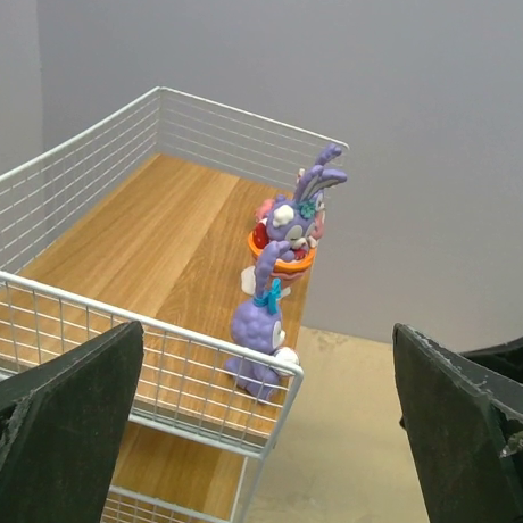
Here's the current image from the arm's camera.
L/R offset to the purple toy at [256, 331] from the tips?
left by 1.0 cm
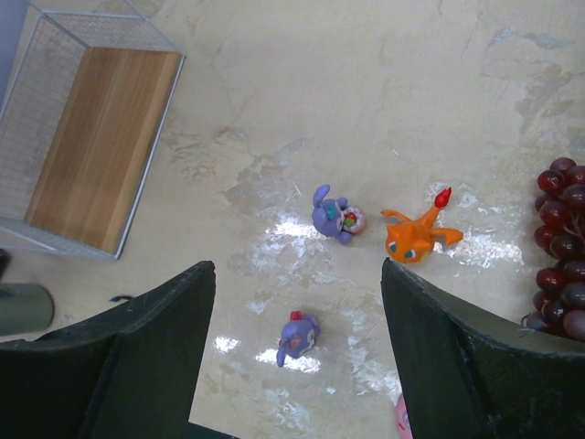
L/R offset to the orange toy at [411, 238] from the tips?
right by 9.5 cm
